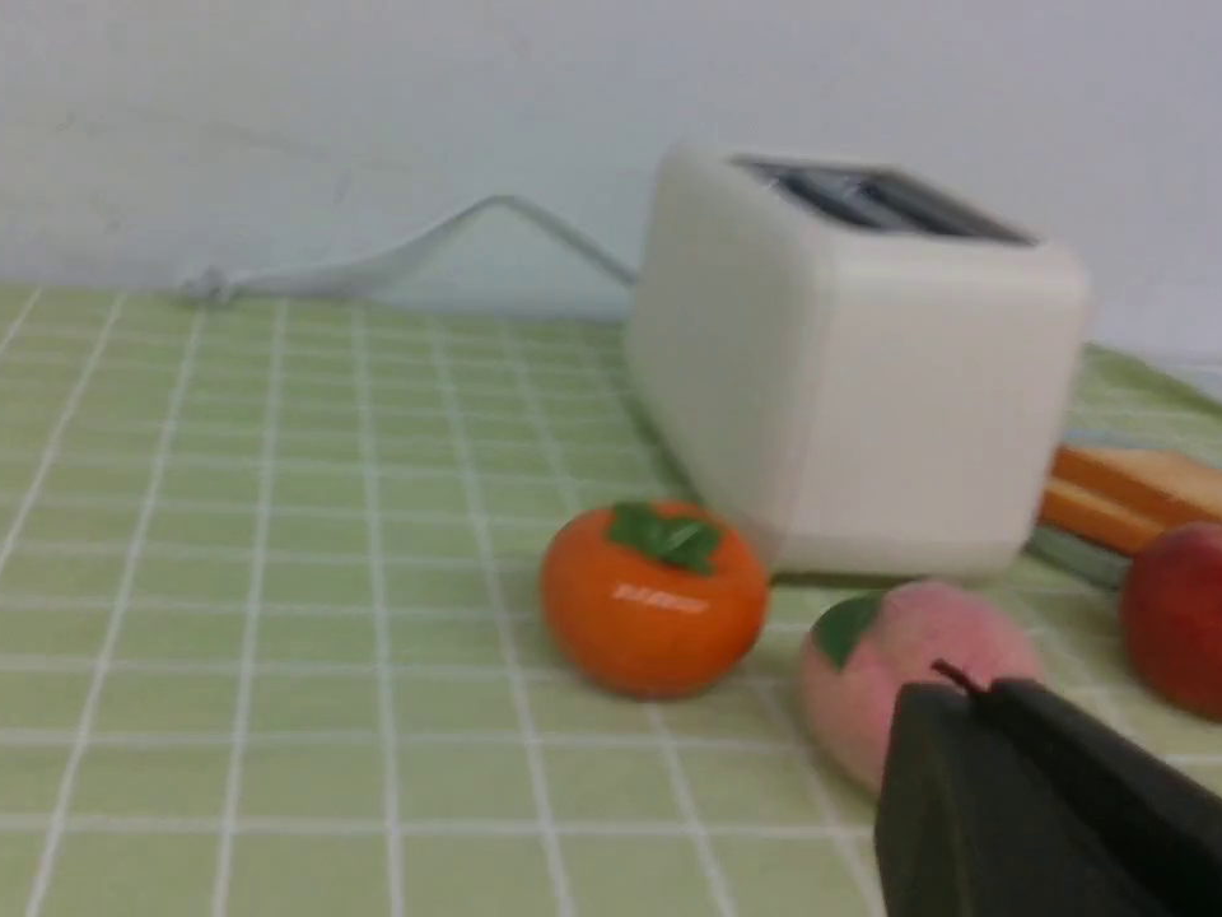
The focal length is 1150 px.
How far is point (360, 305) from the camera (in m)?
0.77
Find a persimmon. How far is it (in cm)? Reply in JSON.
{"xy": [652, 571], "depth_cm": 39.6}
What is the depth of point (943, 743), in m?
0.10
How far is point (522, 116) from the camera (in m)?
0.76
